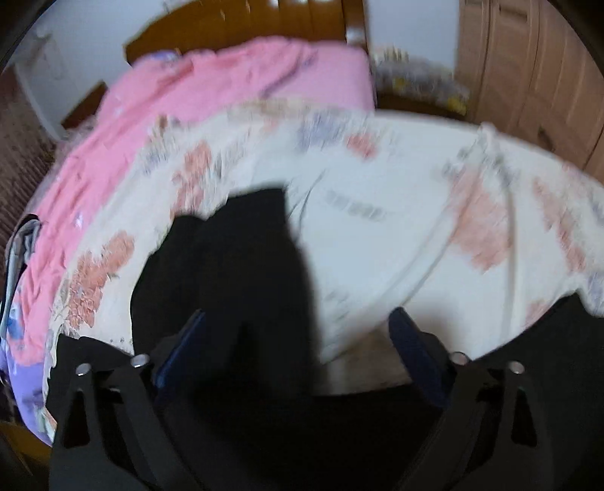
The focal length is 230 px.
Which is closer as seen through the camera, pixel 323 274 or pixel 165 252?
pixel 323 274

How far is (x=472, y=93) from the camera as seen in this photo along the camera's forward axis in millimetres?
806

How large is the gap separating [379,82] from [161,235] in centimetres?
122.1

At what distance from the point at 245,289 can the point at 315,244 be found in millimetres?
66

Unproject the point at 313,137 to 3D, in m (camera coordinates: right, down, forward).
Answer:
(0.015, -0.135, 0.261)

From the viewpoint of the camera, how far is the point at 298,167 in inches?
9.39

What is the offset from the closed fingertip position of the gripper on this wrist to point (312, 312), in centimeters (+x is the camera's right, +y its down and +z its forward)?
(0.8, 1.1, 3.1)

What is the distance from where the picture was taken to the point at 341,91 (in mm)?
577

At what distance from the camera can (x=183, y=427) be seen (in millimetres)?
108

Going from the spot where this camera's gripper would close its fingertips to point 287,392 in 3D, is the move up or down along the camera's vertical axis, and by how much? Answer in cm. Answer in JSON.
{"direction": "down", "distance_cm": 5.9}

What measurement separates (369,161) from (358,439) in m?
0.24

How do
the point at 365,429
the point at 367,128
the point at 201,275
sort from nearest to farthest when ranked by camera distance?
1. the point at 365,429
2. the point at 201,275
3. the point at 367,128

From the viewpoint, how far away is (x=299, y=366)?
140mm

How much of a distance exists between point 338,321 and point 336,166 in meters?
0.15

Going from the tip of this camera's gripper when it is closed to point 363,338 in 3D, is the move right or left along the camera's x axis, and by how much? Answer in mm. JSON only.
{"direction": "right", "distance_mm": 43}

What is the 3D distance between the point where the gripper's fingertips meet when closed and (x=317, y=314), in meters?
0.03

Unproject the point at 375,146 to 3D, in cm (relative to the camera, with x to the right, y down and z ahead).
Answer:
(8.4, -11.5, 23.7)

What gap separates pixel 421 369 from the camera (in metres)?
0.07

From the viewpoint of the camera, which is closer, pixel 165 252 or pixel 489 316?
pixel 489 316

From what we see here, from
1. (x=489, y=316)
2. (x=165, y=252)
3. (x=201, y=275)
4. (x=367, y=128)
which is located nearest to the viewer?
(x=489, y=316)

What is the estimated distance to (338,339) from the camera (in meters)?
0.15

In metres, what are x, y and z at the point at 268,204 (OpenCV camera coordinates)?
(-0.031, -0.042, 0.217)

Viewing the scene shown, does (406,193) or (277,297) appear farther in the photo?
(406,193)

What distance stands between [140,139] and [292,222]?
58.1 cm

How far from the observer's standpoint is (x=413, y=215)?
18.5cm

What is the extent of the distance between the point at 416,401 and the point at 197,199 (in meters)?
0.29

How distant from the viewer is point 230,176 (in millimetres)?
260
